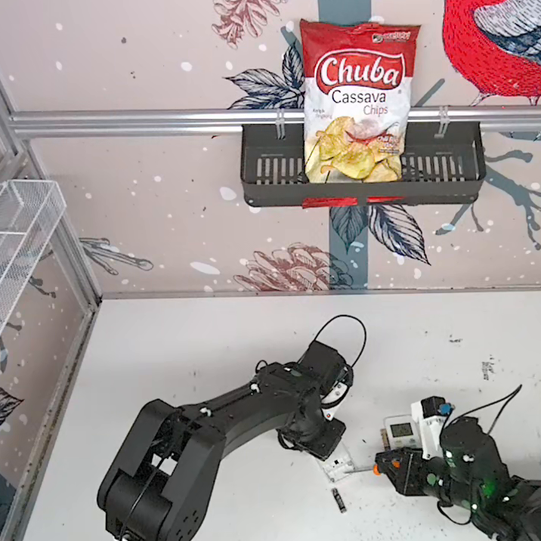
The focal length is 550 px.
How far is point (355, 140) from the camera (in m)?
0.88
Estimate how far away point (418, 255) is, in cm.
122.3
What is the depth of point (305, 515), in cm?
90.7
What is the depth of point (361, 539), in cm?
88.5
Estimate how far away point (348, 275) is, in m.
1.26
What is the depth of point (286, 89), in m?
0.94
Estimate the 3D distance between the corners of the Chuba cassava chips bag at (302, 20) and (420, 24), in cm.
18.2
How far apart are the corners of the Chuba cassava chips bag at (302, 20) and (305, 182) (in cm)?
23.7
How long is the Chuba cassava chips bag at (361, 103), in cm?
23.7
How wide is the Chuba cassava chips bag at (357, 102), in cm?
16.4
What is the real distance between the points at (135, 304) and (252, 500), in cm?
57.9
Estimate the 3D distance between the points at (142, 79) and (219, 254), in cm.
38.5
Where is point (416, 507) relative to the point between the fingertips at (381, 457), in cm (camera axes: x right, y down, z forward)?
6.2, 8.9, 2.8
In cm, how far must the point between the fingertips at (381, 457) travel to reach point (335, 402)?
12.4
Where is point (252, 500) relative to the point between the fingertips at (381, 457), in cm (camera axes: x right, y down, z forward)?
-21.2, 7.9, 3.1
